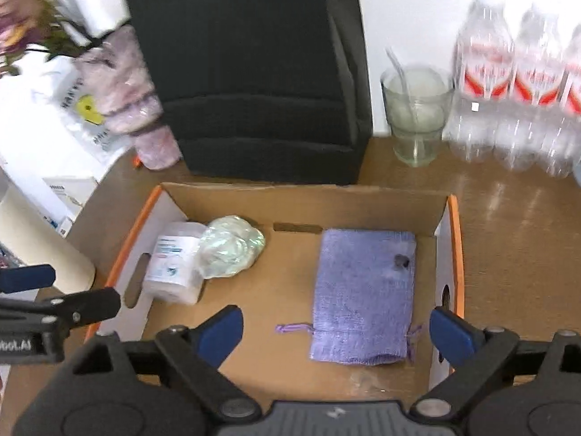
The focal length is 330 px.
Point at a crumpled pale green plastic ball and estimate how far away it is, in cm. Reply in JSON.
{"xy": [229, 245], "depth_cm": 31.6}
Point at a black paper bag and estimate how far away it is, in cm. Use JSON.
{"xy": [247, 58], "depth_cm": 29.7}
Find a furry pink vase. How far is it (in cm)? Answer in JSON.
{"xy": [131, 98], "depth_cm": 36.4}
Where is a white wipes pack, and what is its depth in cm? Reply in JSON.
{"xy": [176, 263], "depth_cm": 31.7}
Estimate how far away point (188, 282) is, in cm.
30.9
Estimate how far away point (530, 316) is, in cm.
28.3
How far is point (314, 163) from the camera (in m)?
0.390
